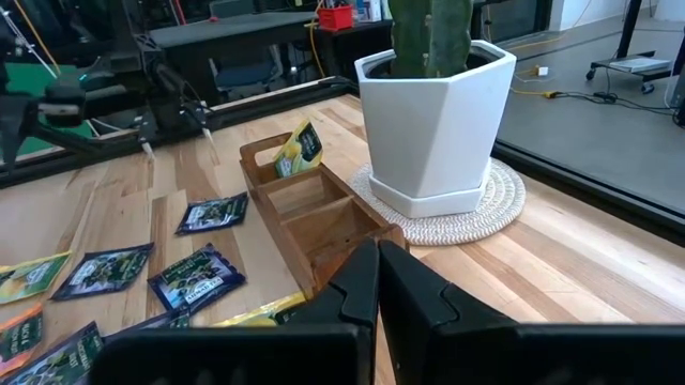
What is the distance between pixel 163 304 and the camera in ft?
0.969

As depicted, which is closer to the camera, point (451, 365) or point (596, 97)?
point (451, 365)

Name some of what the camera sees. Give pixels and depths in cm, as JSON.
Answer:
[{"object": "woven mat", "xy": [495, 203], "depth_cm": 34.4}]

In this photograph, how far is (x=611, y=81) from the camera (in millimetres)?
3137

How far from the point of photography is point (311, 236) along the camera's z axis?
0.309 metres

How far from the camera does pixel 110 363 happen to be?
34 millimetres

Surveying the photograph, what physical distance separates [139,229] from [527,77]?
13.047 feet

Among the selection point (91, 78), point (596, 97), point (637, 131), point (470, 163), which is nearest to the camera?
point (470, 163)

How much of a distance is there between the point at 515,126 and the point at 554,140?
33.7cm

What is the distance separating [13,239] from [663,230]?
2.282ft

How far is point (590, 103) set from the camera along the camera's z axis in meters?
2.815

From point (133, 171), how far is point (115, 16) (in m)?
0.250

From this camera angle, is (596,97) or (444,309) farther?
(596,97)

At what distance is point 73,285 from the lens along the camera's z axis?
0.333m

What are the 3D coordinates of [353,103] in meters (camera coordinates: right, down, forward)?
(0.007, -0.187, 0.706)

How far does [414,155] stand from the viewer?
0.300 metres

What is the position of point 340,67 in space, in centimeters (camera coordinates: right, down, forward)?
(-6.7, -91.6, 249.3)

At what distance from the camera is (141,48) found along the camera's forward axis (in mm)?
565
